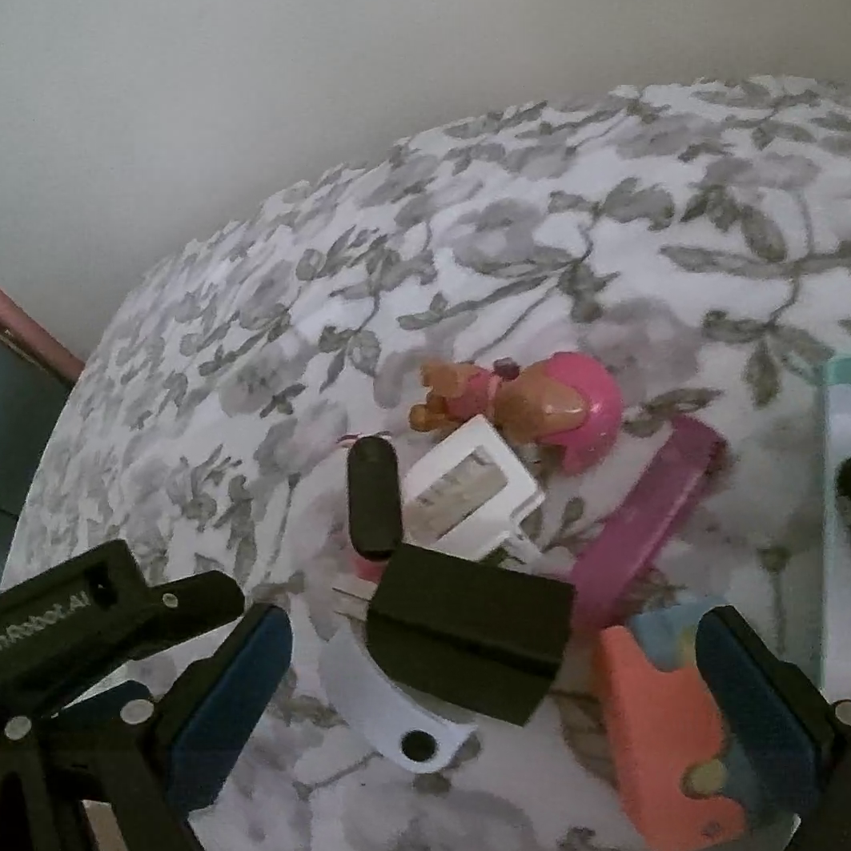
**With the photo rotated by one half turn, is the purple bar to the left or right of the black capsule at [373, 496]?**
Left.

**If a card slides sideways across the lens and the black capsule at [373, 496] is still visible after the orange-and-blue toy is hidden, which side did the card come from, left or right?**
Right.

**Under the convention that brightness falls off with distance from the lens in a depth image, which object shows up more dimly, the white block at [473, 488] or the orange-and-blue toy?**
The white block.

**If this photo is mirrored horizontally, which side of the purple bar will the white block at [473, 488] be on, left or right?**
Right.

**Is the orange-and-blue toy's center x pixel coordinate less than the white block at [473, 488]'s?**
No.

